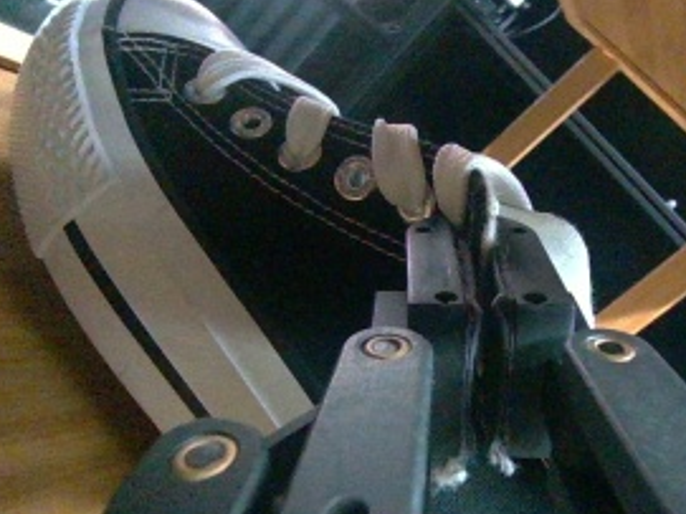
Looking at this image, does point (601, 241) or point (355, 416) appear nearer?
point (355, 416)

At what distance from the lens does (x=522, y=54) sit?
124.8 cm

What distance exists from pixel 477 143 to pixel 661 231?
0.456 m

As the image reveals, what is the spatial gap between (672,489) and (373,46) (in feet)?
4.771

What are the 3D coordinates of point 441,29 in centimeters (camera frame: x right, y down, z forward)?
(24.7, -56.9, 133.0)

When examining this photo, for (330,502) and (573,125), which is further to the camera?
(573,125)

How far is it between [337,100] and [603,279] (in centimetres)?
79.6

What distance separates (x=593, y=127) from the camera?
1106 mm

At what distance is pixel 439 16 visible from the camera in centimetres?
130.1

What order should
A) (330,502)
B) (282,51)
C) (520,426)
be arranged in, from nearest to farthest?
(330,502), (520,426), (282,51)

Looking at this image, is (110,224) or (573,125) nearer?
(110,224)

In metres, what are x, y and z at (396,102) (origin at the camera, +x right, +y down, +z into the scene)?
(0.138, -0.394, 1.382)

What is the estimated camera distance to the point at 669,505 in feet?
0.152

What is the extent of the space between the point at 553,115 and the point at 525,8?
109.4cm

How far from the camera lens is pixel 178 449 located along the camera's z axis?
62mm

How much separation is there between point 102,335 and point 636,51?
0.317 meters

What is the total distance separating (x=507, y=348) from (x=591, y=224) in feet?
3.741

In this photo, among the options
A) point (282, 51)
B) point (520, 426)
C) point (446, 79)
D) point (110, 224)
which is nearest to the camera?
point (520, 426)

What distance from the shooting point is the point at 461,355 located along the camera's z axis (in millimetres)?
82

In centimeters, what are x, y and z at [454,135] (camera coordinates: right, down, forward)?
(27.1, -29.4, 129.6)

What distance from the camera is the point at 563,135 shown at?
3.742ft

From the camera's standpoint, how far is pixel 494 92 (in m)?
1.253

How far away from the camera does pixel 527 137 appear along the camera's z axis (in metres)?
0.362
